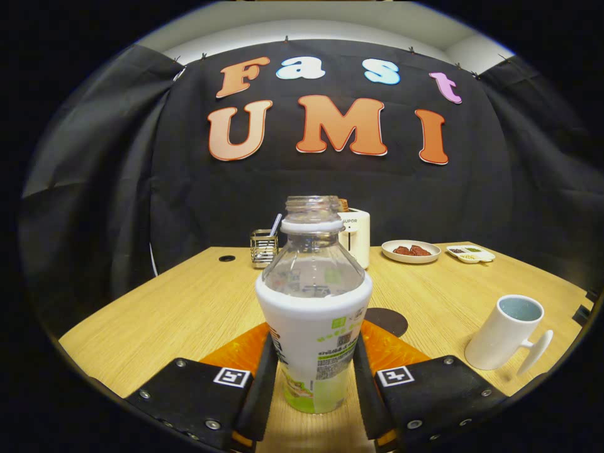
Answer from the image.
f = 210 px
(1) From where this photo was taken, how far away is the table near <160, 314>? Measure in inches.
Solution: 10.2 inches
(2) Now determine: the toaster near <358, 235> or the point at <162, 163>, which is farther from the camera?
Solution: The point at <162, 163>
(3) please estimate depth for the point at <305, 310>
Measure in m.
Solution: 0.077 metres
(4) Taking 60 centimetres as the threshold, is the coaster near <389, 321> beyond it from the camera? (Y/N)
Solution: N
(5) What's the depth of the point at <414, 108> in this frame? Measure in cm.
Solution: 66.8 centimetres
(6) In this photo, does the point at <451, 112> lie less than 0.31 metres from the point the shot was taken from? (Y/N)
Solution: N
